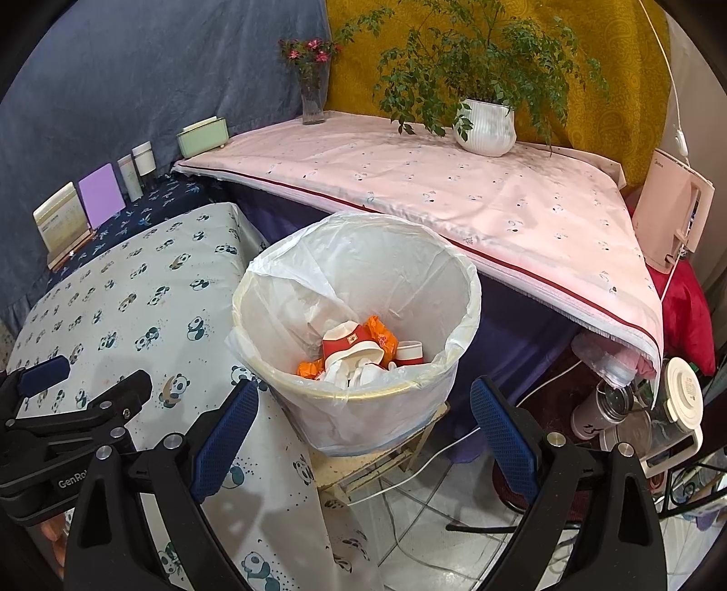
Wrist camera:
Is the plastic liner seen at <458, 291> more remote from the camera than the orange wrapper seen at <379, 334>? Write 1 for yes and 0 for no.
0
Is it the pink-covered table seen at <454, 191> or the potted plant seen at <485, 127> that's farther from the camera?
potted plant
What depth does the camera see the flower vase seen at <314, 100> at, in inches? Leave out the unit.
35
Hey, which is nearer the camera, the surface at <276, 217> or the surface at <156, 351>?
surface at <156, 351>
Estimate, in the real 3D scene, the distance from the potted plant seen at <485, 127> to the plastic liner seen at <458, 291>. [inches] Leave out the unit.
18
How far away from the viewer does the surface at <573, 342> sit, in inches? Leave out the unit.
15
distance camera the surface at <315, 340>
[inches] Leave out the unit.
17
